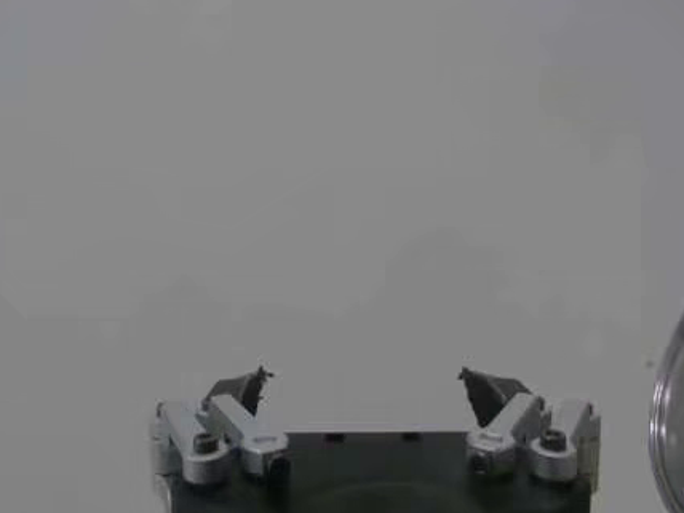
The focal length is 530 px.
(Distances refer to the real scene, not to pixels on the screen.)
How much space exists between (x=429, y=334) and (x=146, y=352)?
252mm

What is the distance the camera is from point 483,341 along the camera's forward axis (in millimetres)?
454

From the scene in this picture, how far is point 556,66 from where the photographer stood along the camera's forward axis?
0.455 m

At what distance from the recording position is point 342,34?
0.453m

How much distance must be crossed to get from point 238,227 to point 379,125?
0.501 ft

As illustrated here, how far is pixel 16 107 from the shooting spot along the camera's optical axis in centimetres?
46.6

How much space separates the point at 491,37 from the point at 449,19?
1.54 inches

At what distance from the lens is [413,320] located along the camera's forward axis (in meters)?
0.459

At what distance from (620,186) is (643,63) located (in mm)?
107

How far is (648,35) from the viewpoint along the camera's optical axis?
44.8cm

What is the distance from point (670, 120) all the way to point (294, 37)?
32.9cm

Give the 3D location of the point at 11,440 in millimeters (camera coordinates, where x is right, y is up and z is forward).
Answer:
(-302, -168, 473)

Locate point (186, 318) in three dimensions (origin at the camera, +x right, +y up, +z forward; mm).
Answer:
(-139, -56, 467)

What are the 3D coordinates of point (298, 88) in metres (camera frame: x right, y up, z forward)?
(-0.038, 0.146, 0.458)

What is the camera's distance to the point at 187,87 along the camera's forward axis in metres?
0.459

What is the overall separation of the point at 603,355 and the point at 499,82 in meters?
0.250

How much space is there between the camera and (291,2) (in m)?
0.452

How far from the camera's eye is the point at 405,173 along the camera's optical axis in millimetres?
461
